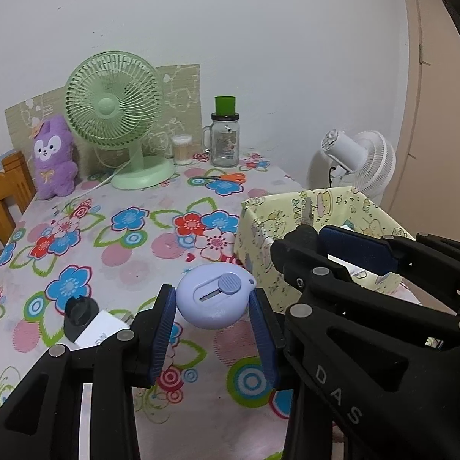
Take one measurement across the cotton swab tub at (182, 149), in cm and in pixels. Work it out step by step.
Actual span ≈ 8.6 cm
Opposite edges: (182, 134), (183, 165)
Span in pixels = √((183 − 182)² + (165 − 134)²) = 31 px
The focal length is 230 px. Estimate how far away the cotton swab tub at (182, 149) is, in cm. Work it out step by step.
Distance from the camera = focal length × actual span / span in pixels = 230 × 8.6 / 31 = 63.8 cm
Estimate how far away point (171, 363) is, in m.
0.221
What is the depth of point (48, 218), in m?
0.455
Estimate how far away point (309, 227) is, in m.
0.149
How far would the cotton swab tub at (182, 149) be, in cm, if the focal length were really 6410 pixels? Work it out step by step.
Distance from the camera = focal length × actual span / span in pixels = 6410 × 8.6 / 31 = 1778.3 cm
